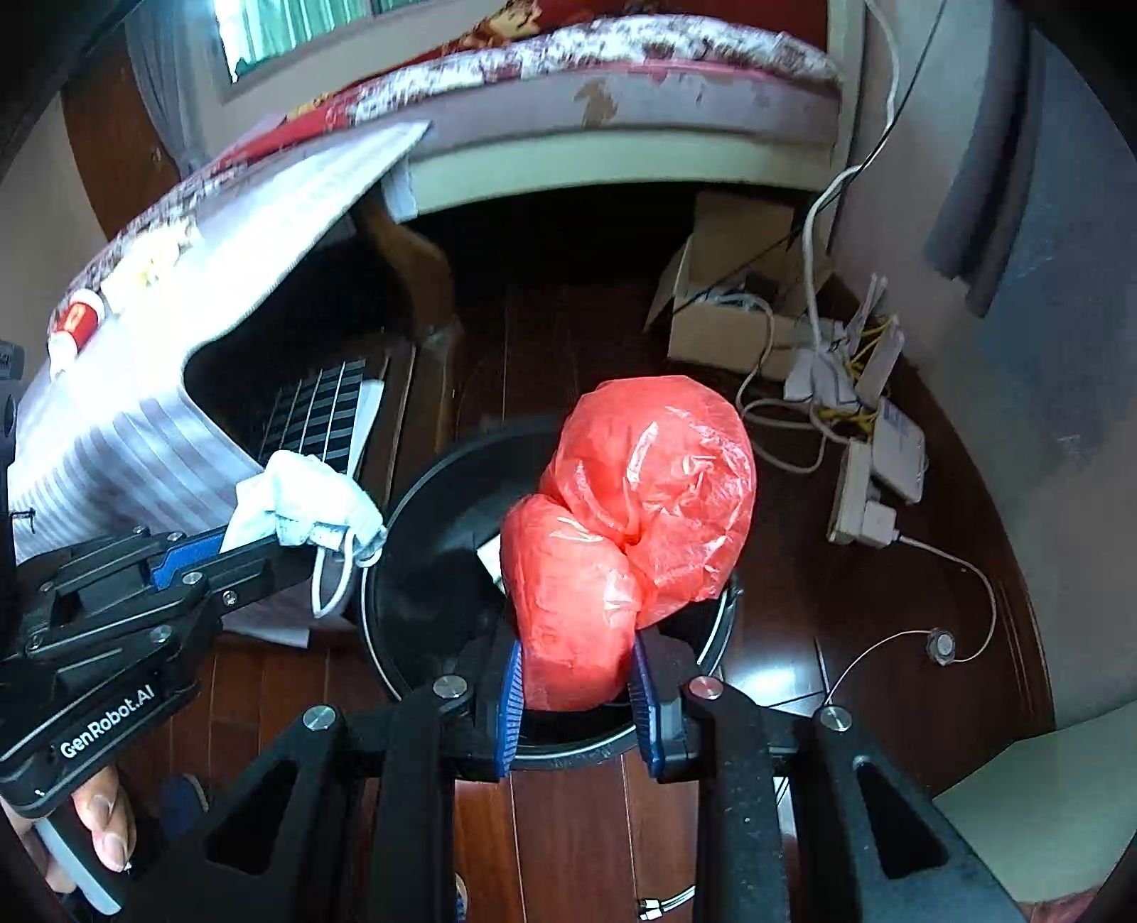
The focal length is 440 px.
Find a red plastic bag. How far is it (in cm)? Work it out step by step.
Pixel: (574, 591)
Edge pixels: (515, 610), (641, 588)
Apparent size = √((641 - 515)² + (610 - 588)²) = 128 px
Actual size ≈ 2.8 cm
Distance from the camera = focal length × actual size / apparent size = 440 × 2.8 / 128 = 9.6 cm
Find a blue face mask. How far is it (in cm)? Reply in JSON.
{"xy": [302, 501], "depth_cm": 10.6}
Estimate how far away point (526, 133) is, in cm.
48.5
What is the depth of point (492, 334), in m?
0.77
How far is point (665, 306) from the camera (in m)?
0.64
